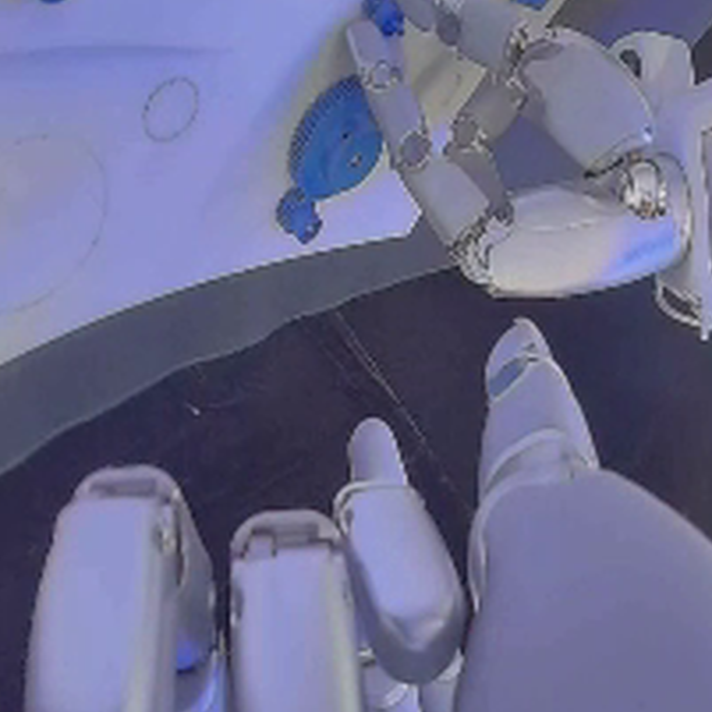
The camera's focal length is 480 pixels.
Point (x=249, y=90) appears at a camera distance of 8.4 in.
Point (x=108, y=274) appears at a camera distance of 8.8 in.
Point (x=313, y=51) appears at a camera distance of 8.7 in.
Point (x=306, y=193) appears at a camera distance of 10.4 in.
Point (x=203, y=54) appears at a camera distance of 7.3 in.
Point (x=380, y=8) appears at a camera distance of 8.4 in.
